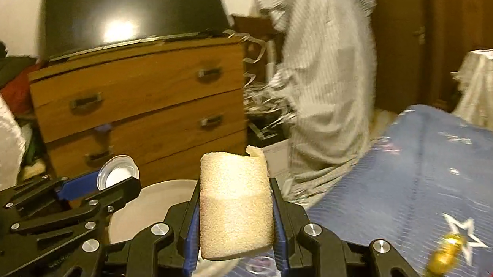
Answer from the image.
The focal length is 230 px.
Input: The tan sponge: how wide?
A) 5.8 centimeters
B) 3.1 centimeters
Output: B
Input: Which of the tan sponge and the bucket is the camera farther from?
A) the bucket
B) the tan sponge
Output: A
